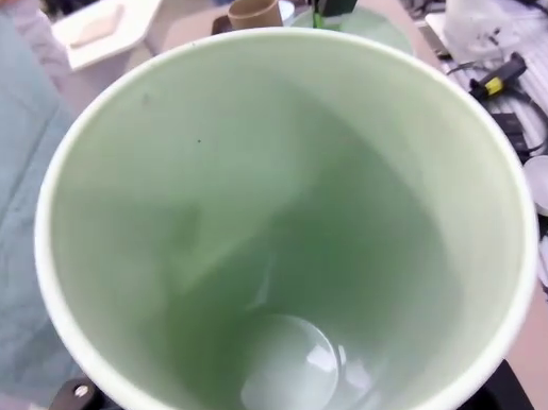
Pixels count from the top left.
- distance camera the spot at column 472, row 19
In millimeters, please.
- Along the camera's viewing axis, the spot at column 472, row 19 is 764 mm out.
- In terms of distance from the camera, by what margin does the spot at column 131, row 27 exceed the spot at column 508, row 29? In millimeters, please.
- Depth-wise, the spot at column 131, row 27 exceeds the spot at column 508, row 29 by 354 mm.
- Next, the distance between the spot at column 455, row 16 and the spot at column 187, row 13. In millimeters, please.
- A straight line from the spot at column 455, row 16 to the spot at column 187, row 13 would be 2904 mm long.
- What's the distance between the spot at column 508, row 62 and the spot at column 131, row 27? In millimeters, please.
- The actual distance between the spot at column 508, row 62 and the spot at column 131, row 27 is close to 1125 mm.
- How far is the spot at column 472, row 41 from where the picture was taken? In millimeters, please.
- The distance between the lens and the spot at column 472, row 41 is 809 mm.
